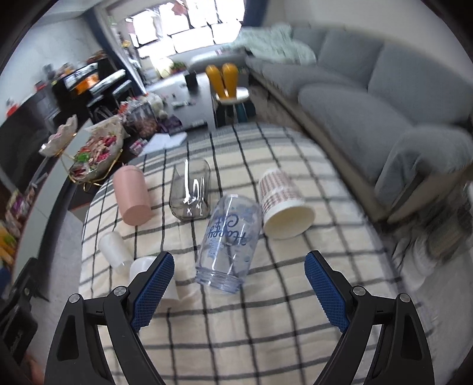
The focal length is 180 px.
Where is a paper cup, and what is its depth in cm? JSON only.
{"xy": [282, 207], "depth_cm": 21.6}
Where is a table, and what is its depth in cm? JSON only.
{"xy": [266, 341], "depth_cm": 18.4}
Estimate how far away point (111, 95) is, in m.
1.641
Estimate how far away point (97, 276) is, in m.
0.254
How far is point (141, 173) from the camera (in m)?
0.329
